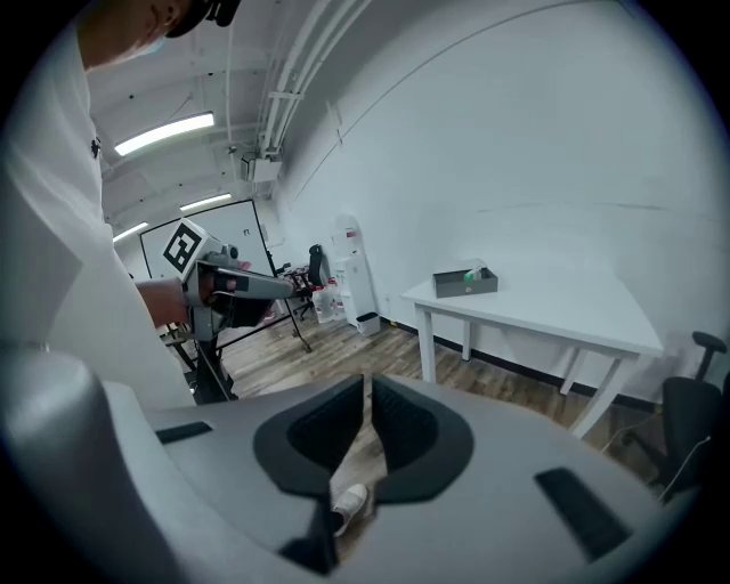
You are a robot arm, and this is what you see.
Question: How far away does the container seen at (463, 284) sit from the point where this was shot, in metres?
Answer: 0.566

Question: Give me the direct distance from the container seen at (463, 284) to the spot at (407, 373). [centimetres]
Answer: 90.1

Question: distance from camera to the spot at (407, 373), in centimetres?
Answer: 120.0

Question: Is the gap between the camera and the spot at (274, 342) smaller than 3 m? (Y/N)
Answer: Y

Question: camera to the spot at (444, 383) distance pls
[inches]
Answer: 40.4

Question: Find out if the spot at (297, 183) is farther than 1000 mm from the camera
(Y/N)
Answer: Y

